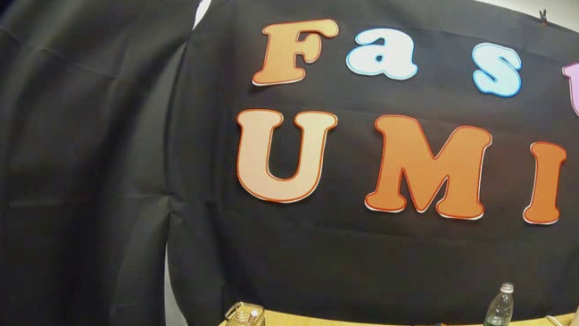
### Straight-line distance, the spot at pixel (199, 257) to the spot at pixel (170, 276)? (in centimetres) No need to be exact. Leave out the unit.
13

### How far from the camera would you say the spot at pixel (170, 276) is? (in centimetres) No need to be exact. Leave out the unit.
82

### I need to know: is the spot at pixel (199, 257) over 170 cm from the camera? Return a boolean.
False

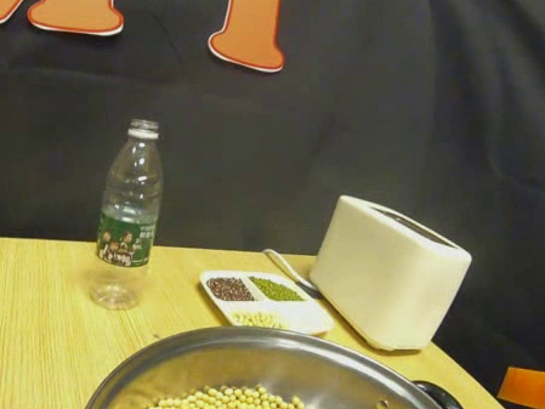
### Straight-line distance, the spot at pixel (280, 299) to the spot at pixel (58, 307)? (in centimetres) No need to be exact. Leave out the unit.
30

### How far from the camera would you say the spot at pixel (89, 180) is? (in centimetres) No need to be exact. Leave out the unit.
61

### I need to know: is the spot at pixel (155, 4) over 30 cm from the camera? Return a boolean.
True

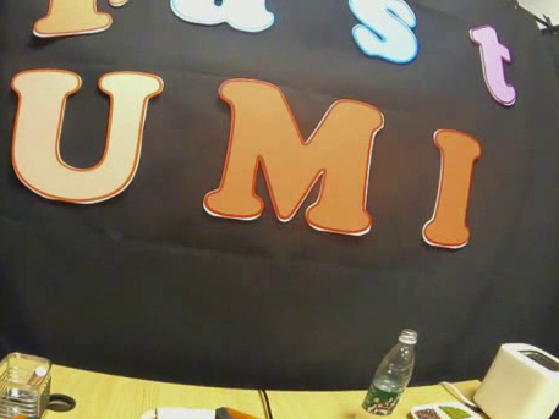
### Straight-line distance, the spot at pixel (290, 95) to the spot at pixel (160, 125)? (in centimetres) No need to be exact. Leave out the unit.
29

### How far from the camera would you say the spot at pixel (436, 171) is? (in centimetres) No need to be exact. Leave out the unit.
89

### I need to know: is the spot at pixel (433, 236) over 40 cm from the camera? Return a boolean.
True

